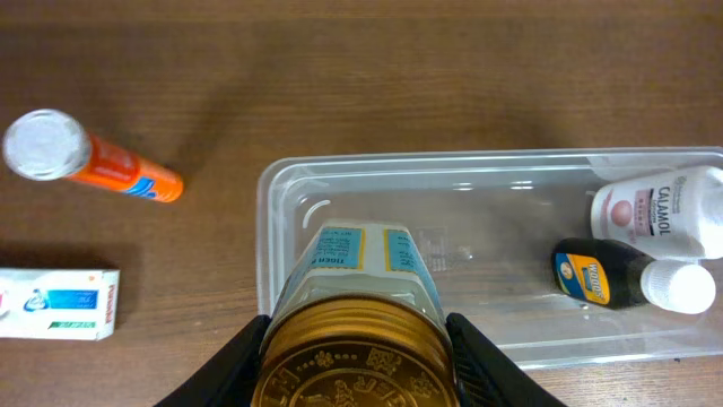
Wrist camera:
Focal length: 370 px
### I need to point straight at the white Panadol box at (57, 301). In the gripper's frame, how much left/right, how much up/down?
It's 22.5 cm left and 11.0 cm down in the gripper's frame.

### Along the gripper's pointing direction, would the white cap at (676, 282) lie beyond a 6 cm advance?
Yes

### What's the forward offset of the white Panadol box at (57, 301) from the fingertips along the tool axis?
Around 13.7 cm to go.

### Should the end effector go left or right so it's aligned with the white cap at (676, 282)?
Pretty sure it's right.

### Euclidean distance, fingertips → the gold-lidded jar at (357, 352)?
Looks like 2.8 cm.

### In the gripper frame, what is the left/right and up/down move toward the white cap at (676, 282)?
To center the white cap at (676, 282) on the tool axis, the gripper moves 18.6 cm right and 6.3 cm down.

